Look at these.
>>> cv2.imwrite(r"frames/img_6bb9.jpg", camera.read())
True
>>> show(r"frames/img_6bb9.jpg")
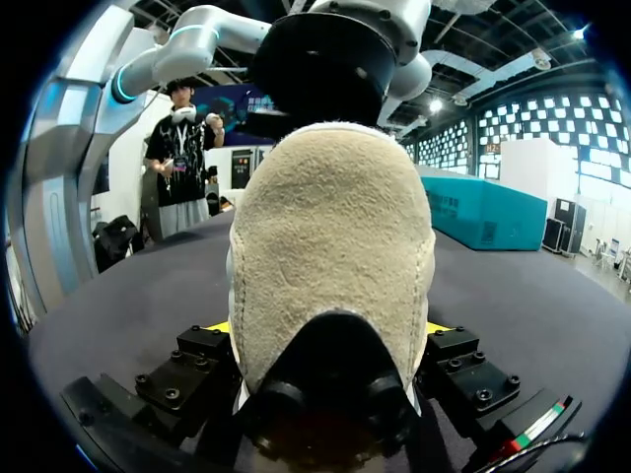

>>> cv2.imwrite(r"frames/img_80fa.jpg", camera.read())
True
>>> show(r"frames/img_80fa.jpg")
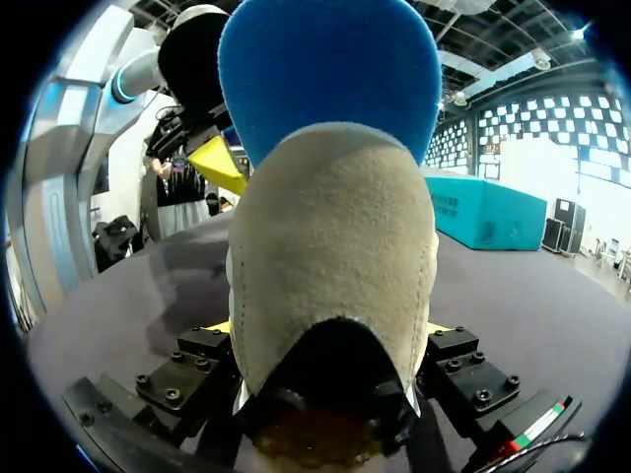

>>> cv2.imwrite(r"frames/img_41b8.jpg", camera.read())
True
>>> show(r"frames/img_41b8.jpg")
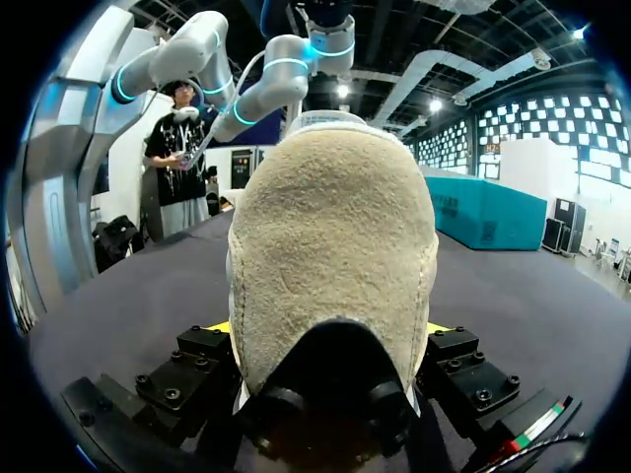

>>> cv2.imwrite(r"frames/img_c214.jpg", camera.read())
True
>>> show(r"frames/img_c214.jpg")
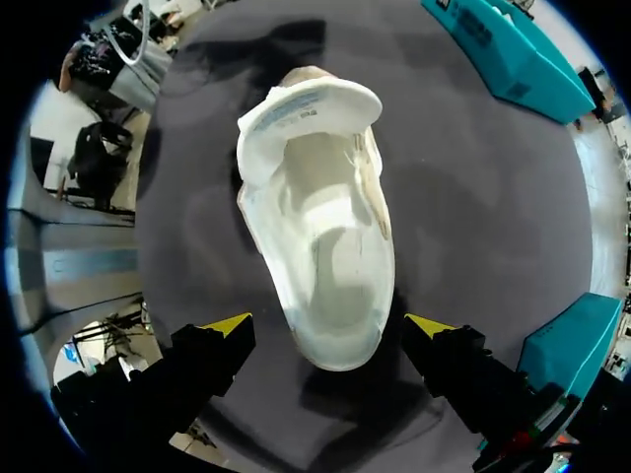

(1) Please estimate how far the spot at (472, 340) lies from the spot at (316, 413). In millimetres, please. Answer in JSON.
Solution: {"answer_mm": 280}
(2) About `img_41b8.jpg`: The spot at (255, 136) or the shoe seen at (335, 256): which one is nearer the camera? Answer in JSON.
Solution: {"answer": "shoe seen at (335, 256)"}
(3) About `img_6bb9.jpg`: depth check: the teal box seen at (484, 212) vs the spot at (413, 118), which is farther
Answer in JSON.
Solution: {"answer": "spot at (413, 118)"}
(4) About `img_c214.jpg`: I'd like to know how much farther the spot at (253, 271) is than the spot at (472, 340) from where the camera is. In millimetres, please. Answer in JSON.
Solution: {"answer_mm": 169}
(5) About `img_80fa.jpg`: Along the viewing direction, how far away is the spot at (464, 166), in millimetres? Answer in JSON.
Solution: {"answer_mm": 5129}
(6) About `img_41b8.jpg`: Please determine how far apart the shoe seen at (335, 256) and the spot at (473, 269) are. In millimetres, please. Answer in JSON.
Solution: {"answer_mm": 300}
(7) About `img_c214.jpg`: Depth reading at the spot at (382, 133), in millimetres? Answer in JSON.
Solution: {"answer_mm": 215}
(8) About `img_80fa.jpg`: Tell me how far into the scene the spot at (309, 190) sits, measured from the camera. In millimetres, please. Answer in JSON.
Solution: {"answer_mm": 54}
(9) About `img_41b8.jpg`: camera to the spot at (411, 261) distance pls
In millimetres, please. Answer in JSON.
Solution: {"answer_mm": 58}
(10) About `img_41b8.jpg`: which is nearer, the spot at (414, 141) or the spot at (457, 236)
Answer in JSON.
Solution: {"answer": "spot at (457, 236)"}
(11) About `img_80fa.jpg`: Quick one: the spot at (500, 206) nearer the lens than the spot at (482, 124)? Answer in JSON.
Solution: {"answer": true}
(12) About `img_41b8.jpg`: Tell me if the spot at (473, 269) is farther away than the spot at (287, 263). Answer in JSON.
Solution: {"answer": true}
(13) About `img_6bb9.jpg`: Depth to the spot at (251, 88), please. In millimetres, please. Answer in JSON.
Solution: {"answer_mm": 1420}
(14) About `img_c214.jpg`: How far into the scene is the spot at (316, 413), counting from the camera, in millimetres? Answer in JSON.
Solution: {"answer_mm": 227}
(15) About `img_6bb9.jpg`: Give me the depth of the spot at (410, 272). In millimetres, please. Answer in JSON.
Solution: {"answer_mm": 62}
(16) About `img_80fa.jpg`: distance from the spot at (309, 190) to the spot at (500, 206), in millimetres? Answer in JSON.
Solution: {"answer_mm": 450}
